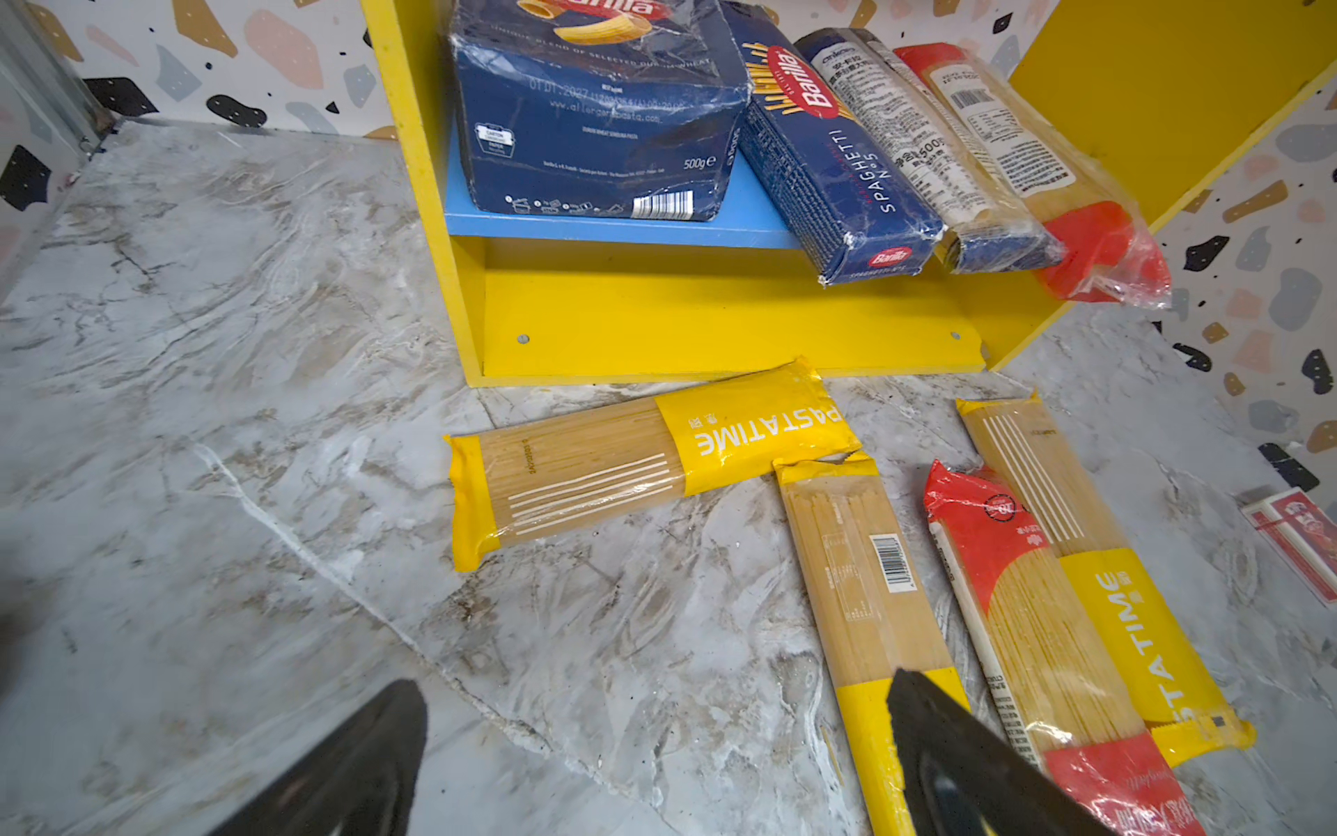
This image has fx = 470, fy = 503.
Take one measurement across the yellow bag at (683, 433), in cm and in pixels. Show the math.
Physical span ≈ 29.2 cm
Opposite edges: (455, 505), (824, 389)
Apparent span = √((824 - 455)² + (505 - 389)²) = 387 px
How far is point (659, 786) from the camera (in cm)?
26.4
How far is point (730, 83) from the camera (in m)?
0.225
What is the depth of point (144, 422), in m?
0.315
